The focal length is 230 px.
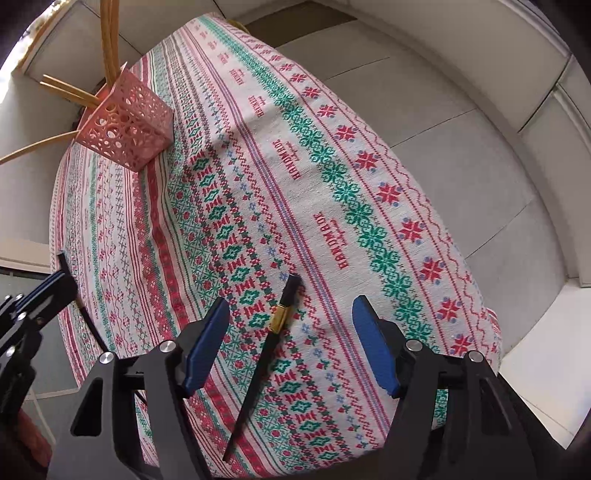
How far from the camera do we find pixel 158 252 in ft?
0.61

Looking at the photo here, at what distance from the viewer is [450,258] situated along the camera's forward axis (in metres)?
0.12

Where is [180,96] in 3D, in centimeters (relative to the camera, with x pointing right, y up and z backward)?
(-14.5, 19.2, -22.4)

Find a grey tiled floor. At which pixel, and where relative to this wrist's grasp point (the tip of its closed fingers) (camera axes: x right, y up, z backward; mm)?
(462, 129), offset (429, 326, -270)

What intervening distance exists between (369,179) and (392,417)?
0.16 m

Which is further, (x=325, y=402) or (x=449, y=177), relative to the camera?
(x=449, y=177)

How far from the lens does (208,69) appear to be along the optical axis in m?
0.22

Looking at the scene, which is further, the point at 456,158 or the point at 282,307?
the point at 456,158

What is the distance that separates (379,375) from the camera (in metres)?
0.07

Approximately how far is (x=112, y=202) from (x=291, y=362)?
0.29 meters

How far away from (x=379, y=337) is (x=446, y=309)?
66mm

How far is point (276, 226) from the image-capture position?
0.15 m

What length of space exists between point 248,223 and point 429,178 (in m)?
0.43

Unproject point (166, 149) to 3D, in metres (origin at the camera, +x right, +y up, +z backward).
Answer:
(-0.138, 0.105, -0.208)

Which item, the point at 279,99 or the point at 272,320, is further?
the point at 279,99

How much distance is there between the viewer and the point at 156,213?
19.0 centimetres

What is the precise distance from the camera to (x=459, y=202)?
0.39m

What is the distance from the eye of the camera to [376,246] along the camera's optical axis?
13.3cm
